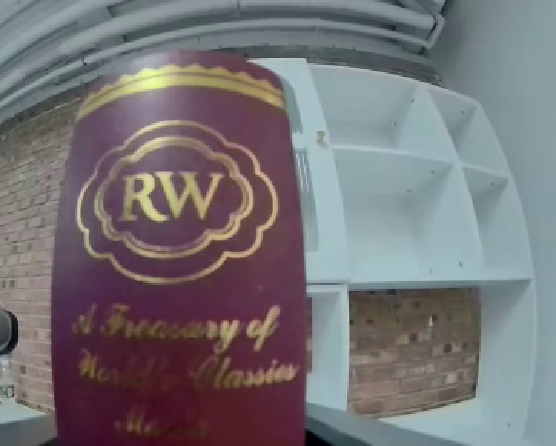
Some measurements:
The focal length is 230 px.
Compute the norm of the vector from point 320,94 to the book near 182,299.

35.0 inches

What's the distance to point 6,236 from the camera position?

27.0 inches

Looking at this photo, what's the depth of point 329,336?

20.0 inches

Find the depth of the book near 182,299.

1.8 inches

Distance of point 323,263 from the lens?

18.4 inches

